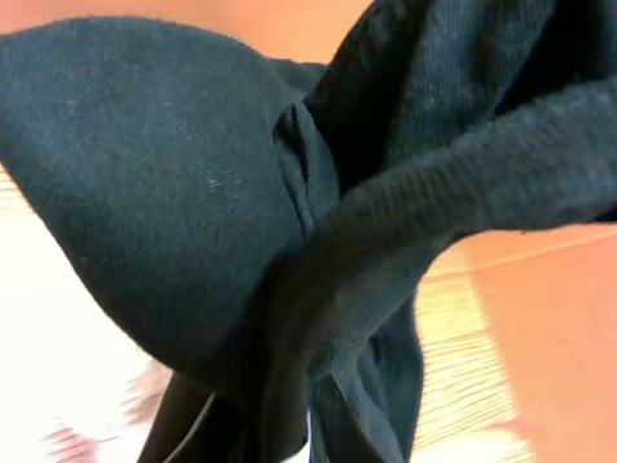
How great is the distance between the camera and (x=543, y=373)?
1.900 ft

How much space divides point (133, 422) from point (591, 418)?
53.8 cm

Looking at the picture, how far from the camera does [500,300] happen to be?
0.623 m

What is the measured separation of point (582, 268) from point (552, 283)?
4.2 cm

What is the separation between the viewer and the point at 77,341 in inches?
14.36

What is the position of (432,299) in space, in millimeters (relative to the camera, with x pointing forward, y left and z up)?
(589, -169, -93)

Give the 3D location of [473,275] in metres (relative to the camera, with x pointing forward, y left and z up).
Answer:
(0.645, -0.245, -0.066)

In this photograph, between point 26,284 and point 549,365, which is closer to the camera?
point 26,284

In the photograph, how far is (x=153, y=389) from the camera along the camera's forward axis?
1.257ft

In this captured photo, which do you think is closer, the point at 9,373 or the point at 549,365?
the point at 9,373

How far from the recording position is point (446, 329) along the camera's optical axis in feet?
1.910

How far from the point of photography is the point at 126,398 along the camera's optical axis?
0.369 metres

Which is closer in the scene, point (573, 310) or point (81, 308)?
point (81, 308)

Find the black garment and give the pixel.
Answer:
(189,220)

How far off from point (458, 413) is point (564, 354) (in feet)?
0.516

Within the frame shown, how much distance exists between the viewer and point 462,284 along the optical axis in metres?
0.626

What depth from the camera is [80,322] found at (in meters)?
0.371
